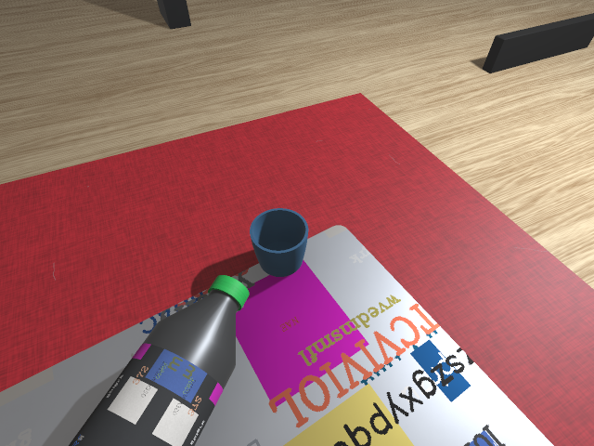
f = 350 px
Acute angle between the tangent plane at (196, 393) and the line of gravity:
38 degrees
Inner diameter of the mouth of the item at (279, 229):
4.7 cm
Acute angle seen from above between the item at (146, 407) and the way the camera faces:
23 degrees
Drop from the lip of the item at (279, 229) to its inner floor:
4.1 cm
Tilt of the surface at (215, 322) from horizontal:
41 degrees
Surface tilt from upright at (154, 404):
71 degrees
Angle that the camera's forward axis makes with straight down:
41 degrees
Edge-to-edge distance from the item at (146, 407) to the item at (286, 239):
3.5 cm
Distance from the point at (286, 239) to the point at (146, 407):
19.1 cm
